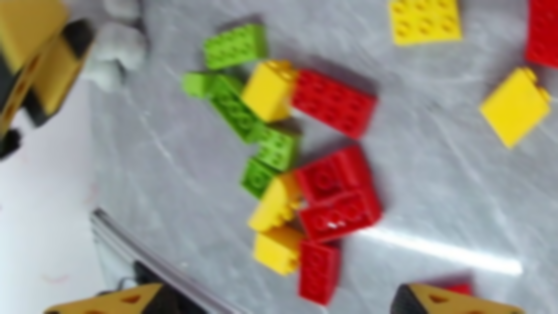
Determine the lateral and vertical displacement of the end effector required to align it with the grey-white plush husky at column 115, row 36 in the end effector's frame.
Left 21.5 cm and up 1.8 cm.
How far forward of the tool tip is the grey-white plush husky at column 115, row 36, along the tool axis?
34.1 cm.
